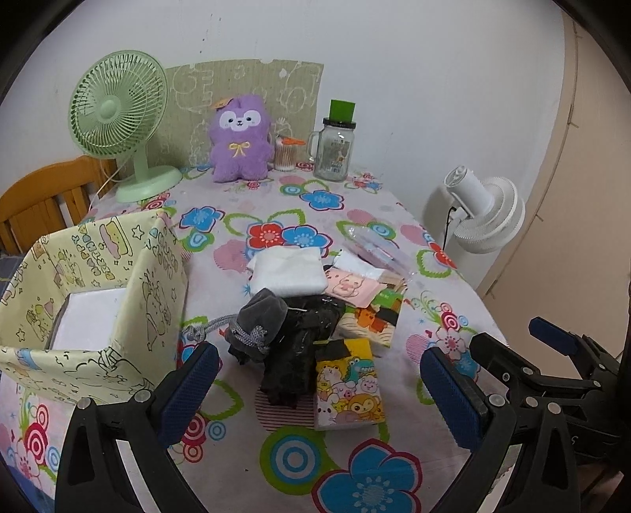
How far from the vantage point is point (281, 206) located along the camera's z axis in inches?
15.88

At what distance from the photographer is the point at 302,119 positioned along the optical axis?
52.4cm

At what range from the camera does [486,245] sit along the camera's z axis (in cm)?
58.8

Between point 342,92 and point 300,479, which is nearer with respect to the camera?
point 300,479

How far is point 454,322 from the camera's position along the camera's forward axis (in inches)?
10.11

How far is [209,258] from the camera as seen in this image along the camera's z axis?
28.5cm

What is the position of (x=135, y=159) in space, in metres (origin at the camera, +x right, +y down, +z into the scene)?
(-0.396, -0.253, 0.370)

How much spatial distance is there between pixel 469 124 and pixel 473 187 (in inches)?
10.52

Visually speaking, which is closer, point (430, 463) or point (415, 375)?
point (430, 463)

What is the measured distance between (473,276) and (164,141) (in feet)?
4.81

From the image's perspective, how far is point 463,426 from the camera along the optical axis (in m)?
0.06

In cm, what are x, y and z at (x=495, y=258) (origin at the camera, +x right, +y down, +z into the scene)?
(96.4, -9.4, 105.6)

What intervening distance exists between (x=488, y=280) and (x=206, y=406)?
141.8 centimetres

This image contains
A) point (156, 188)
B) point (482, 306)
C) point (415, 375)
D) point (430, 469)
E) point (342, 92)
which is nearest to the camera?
point (430, 469)

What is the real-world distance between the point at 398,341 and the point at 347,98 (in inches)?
23.27

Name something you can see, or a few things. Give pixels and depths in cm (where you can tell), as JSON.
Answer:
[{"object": "yellow box", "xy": [150, 300], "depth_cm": 13.6}, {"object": "desk", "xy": [237, 454], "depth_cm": 13.6}, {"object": "green fan", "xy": [118, 118]}]

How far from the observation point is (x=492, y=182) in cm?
59.9

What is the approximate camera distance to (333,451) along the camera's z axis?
0.15 metres
